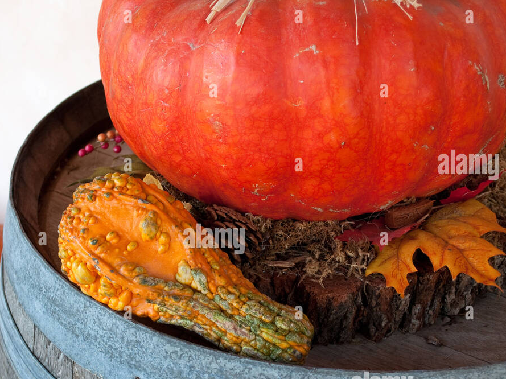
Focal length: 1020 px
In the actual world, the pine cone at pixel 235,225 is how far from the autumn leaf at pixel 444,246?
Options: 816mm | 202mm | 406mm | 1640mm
202mm
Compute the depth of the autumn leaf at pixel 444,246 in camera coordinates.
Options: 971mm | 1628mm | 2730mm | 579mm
971mm
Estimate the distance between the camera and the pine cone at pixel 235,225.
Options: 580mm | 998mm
998mm
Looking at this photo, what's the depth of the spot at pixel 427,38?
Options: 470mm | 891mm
891mm
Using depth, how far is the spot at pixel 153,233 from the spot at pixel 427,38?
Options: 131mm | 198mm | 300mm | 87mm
300mm
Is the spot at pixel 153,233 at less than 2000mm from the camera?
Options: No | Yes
Yes
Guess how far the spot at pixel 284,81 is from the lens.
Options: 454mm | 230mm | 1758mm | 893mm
893mm
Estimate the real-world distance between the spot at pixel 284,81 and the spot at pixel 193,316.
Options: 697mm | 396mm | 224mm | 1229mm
224mm
